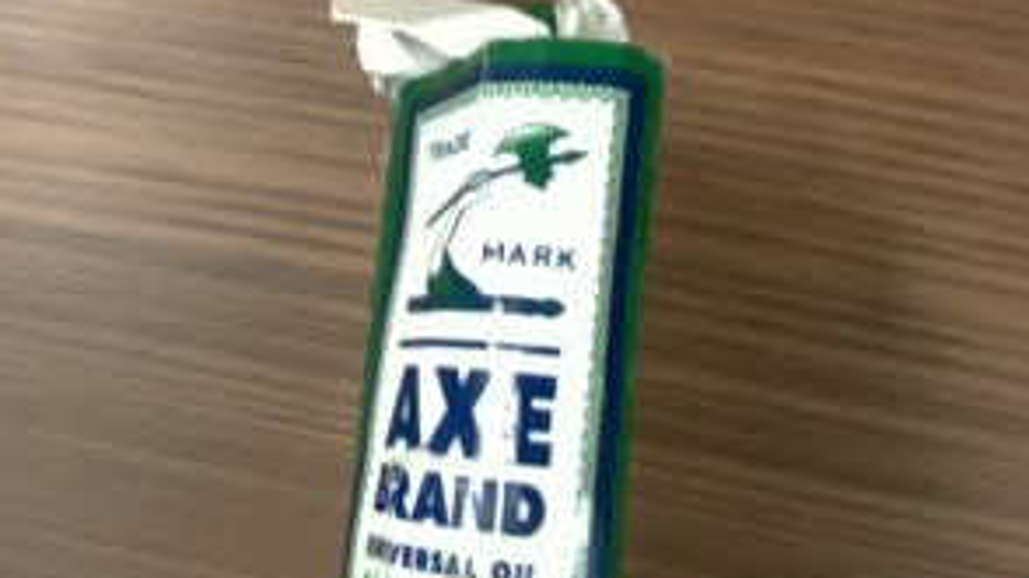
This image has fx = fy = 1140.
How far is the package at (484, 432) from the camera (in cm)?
9.0
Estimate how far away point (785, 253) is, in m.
0.154
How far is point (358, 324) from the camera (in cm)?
16.2
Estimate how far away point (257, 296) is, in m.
0.164
